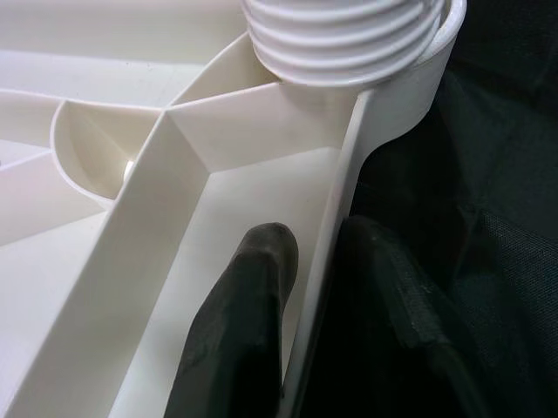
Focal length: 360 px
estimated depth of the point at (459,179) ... 4 in
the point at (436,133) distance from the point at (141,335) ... 5 in
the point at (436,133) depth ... 5 in
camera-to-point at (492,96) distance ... 5 in
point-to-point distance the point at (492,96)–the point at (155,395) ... 6 in
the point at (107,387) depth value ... 4 in
